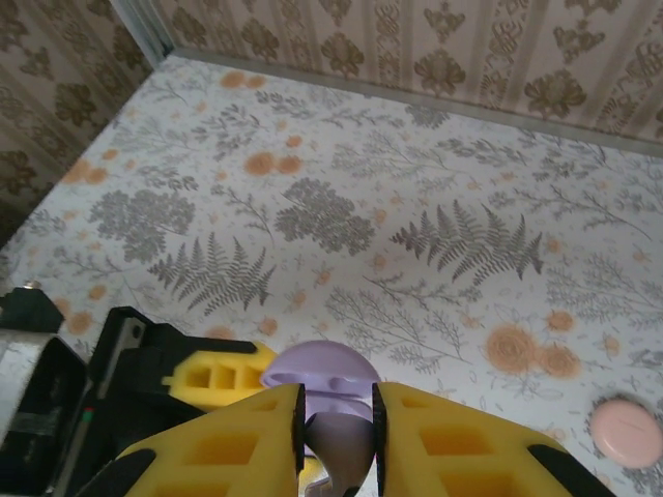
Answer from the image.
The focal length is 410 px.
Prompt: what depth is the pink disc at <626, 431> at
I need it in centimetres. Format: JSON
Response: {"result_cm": 31.7}

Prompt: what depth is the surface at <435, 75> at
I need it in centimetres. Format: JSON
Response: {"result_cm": 53.2}

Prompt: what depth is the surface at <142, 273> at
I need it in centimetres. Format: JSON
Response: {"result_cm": 48.1}

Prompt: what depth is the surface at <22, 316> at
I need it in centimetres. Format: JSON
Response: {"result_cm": 12.0}

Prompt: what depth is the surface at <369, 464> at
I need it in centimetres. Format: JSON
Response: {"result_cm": 9.1}

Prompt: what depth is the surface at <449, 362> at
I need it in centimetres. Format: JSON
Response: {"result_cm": 38.1}

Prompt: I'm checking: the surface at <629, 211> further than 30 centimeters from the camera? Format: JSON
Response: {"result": true}

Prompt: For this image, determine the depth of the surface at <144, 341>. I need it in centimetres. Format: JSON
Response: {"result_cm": 19.6}

